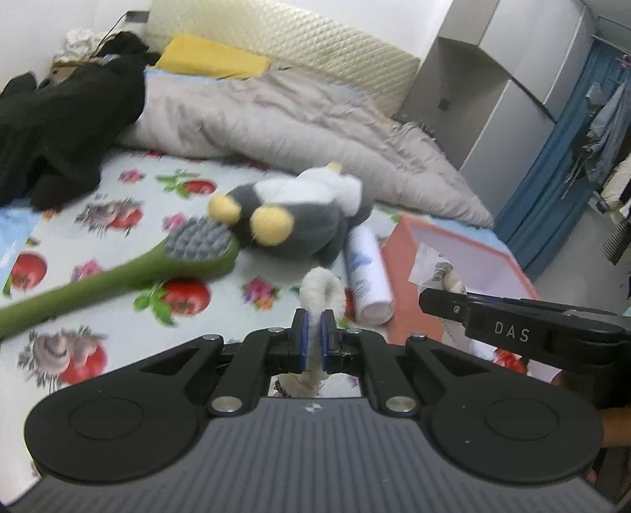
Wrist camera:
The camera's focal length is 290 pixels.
Does the camera see the green massage brush seen at (130, 272) from a shorter distance than the point seen at (437, 270)?
Answer: No
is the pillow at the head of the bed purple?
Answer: no, it's yellow
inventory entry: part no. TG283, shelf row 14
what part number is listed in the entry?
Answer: TG283
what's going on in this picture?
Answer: a black gripper is holding something white and fluffy over a messy bed with a patterned sheet, a stuffed toy, a green brush, a white can and a pink box on it.
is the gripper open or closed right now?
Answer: it's nearly closed, with a white fluffy thing between its fingers.
Depth reading at the white spray can seen at (367, 276)? Tell me briefly.
Answer: Depth: 44.8 cm.
In this picture, how far from the camera is the pink box seen at (403, 252)? Answer in a sentence.
Answer: I'd estimate 46.0 cm.
